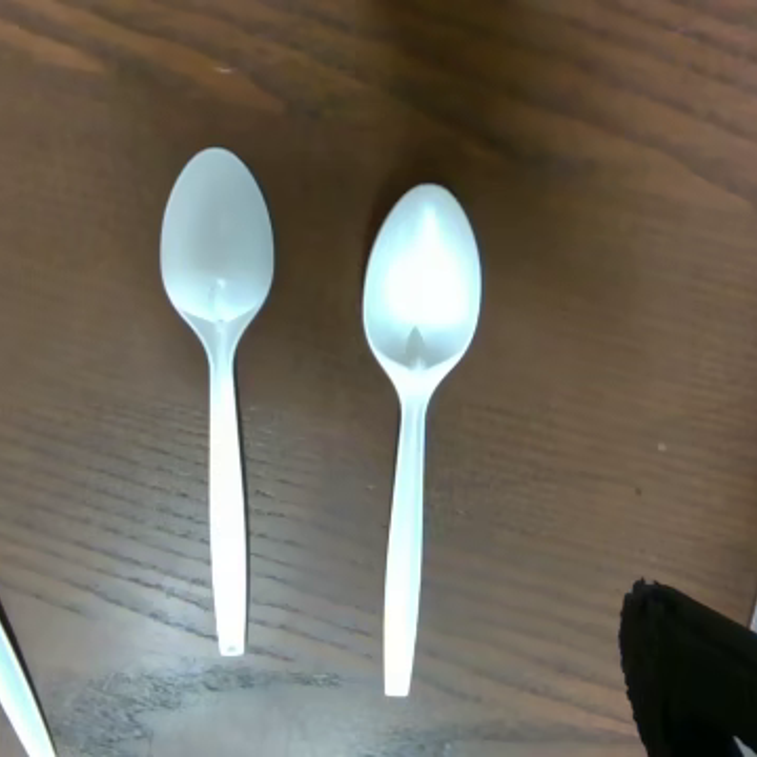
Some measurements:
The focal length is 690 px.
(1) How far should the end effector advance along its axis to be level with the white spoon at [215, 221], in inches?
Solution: 6.0 in
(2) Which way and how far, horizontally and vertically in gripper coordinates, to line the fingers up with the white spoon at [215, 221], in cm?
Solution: left by 2.5 cm, then up by 2.0 cm
